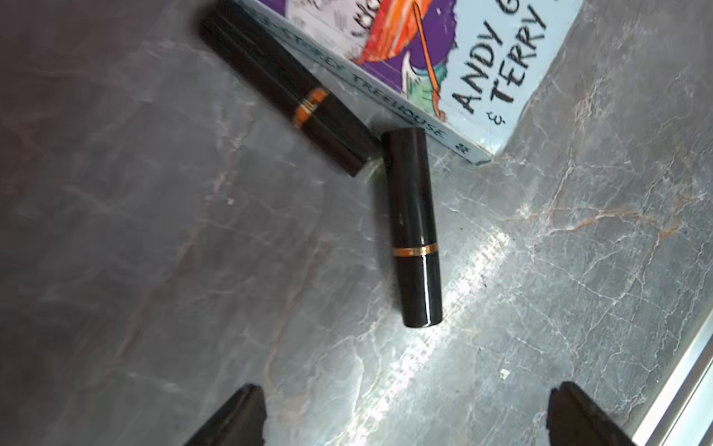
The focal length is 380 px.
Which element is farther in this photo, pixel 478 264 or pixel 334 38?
pixel 478 264

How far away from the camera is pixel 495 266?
0.585 ft

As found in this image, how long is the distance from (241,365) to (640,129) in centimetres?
22.4

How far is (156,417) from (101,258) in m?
0.06

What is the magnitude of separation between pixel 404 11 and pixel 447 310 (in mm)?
125

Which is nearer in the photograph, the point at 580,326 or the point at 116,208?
the point at 116,208

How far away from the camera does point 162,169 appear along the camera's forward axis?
0.16 metres

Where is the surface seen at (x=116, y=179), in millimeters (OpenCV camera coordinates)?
(-93, -17, 162)

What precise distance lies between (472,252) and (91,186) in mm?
161

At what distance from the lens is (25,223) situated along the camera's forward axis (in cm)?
16.1

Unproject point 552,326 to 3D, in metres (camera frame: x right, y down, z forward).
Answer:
(0.100, 0.049, 0.183)

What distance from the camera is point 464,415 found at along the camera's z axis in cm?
18.2

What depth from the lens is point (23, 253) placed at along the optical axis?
0.531 feet

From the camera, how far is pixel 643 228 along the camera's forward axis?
0.605 feet

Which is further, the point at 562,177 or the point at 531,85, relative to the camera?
the point at 562,177

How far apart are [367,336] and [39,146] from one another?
5.80 inches

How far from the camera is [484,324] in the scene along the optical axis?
180 millimetres

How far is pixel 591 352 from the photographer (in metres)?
0.19

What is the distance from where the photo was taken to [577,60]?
0.17 metres

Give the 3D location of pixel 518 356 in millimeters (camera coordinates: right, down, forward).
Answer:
(81, 61, 183)

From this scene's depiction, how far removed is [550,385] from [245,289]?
0.15 meters
